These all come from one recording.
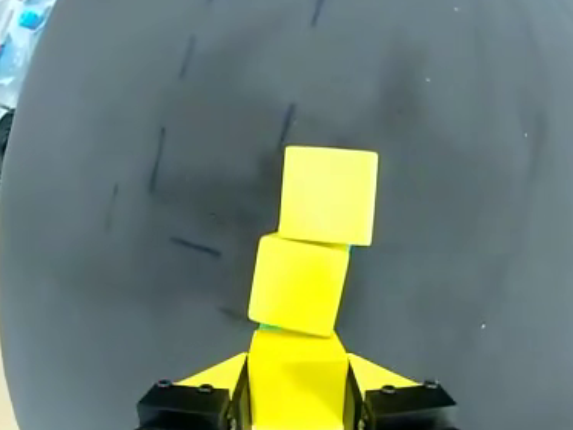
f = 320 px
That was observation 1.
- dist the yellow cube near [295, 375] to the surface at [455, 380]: 15.3 centimeters
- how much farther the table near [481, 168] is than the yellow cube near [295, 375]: 8.3 centimeters
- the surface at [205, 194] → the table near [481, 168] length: 17.6 centimeters
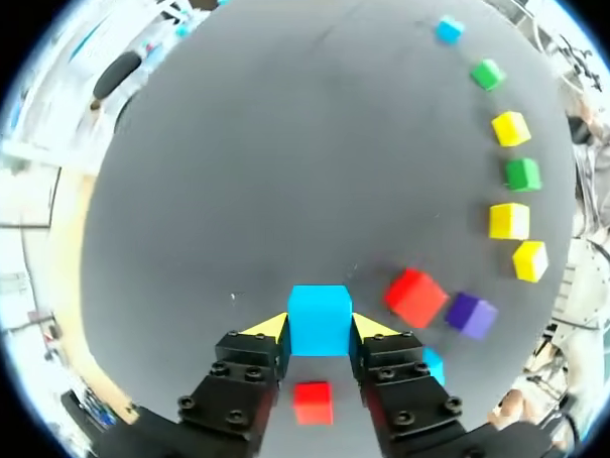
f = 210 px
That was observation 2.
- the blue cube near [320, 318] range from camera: 9.6 centimeters
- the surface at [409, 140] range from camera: 15.0 centimeters
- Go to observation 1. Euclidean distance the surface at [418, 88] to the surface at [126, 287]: 24.4 centimeters
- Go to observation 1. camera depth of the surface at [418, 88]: 17.9 centimeters
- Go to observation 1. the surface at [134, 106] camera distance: 21.3 centimeters
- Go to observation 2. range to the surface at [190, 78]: 16.7 centimeters
